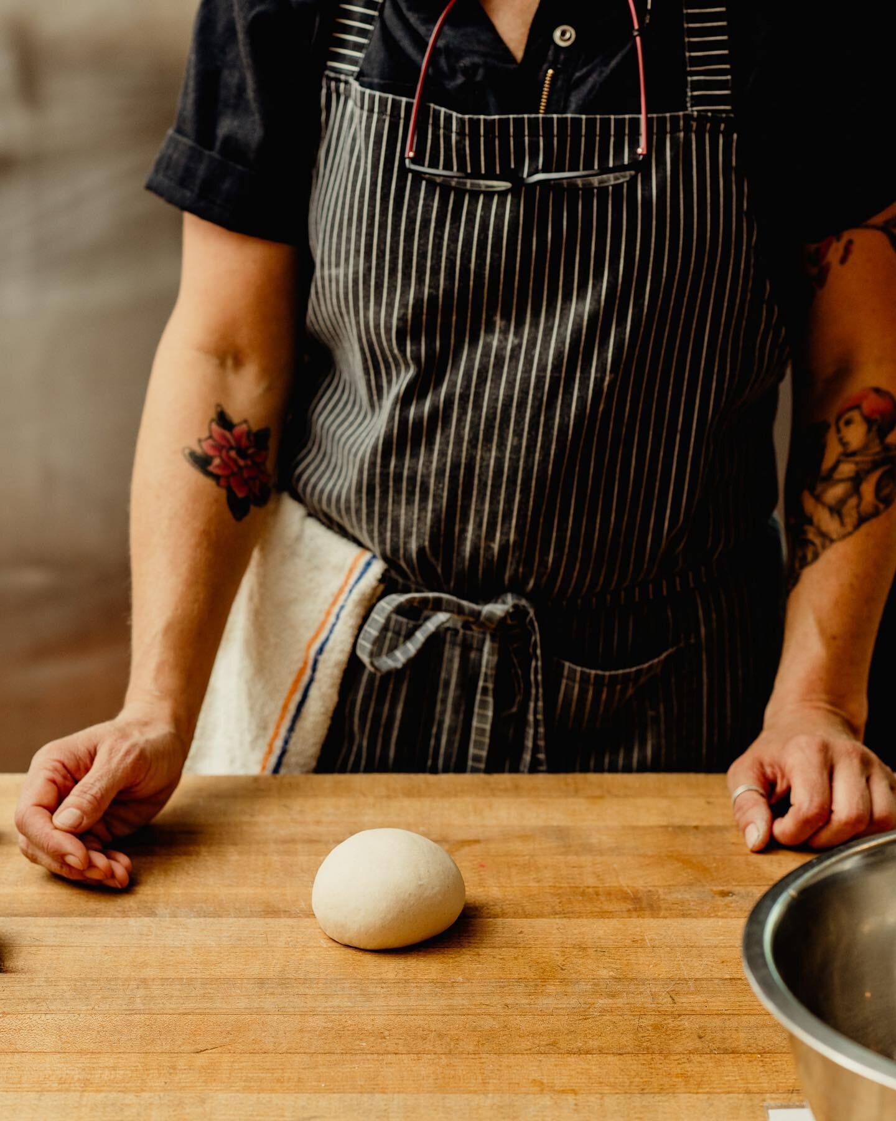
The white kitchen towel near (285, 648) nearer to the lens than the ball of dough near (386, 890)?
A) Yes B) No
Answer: B
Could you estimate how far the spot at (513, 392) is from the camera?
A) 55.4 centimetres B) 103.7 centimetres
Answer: B
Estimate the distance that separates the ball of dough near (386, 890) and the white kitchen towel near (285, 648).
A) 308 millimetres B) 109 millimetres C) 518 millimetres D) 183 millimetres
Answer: A
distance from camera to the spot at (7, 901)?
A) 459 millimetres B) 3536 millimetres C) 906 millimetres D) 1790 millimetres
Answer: C
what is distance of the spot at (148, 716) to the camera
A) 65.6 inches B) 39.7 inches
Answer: B
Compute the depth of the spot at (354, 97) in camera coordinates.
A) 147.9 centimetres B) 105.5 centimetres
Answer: B
